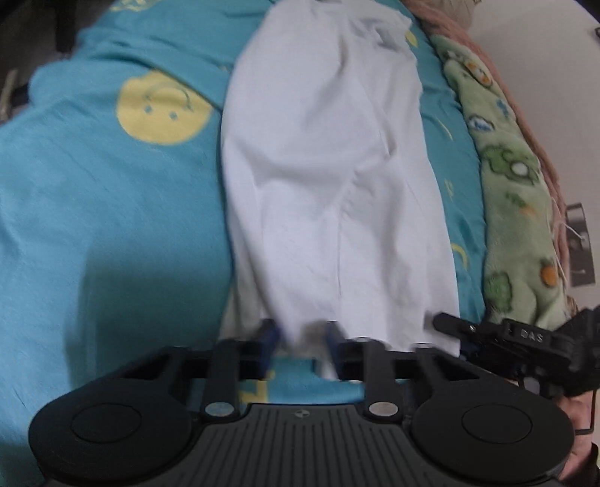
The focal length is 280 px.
1. What's the camera's distance to the point at x=188, y=457?
A. 70 mm
B. 42 mm
B
2. What's the camera's distance to the point at x=348, y=302?
A. 185 mm
B. 337 mm
C. 614 mm
D. 1117 mm
A
3. What's the camera's distance to the point at x=317, y=191?
A. 980 mm
B. 568 mm
C. 191 mm
D. 330 mm
C
